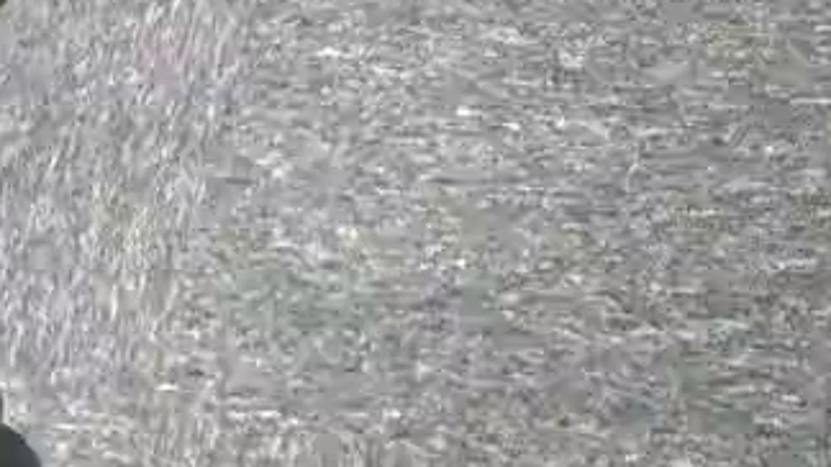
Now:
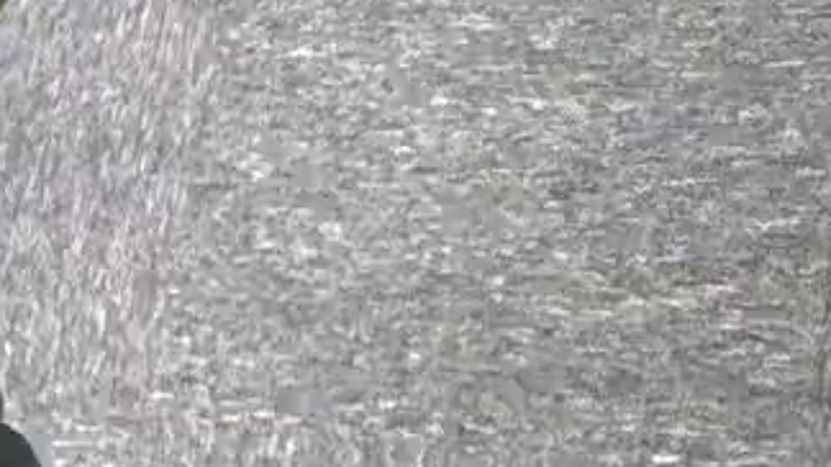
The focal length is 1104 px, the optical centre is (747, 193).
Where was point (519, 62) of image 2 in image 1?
[545, 79]
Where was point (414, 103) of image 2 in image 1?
[438, 113]
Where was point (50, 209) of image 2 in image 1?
[69, 190]
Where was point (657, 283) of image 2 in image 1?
[670, 313]
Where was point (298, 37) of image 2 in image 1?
[327, 36]
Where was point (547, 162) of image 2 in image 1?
[567, 183]
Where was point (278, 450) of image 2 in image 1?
[280, 451]
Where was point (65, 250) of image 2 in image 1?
[82, 233]
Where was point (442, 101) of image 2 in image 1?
[466, 112]
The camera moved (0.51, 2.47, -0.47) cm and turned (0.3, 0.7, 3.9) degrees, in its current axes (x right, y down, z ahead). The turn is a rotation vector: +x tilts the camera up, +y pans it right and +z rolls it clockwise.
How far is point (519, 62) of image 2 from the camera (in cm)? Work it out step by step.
Same point in image 1: (545, 79)
Lens distortion: small
Without the rotation = (545, 79) rotated by (-0.3, -0.7, -3.9) degrees = (524, 99)
Shift in y = 99 - 62 = 37 px
Pixels from centre = 99 - 193 = -94 px
Depth = (focal length · move down - pixels from centre · move ahead) / shift = (1104 · 2.47 - (-94) · (-0.47)) / 37 = (2726.88 - 44.18) / 37 = 2682.7 / 37 = 72.5 cm
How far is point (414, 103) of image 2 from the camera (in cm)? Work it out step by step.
Same point in image 1: (438, 113)
Lens distortion: small
Without the rotation = (438, 113) rotated by (-0.3, -0.7, -3.9) degrees = (419, 140)
Shift in y = 140 - 103 = 37 px
Pixels from centre = 140 - 193 = -53 px
Depth = (focal length · move down - pixels from centre · move ahead) / shift = (1104 · 2.47 - (-53) · (-0.47)) / 37 = (2726.88 - 24.91) / 37 = 2701.97 / 37 = 73.0 cm
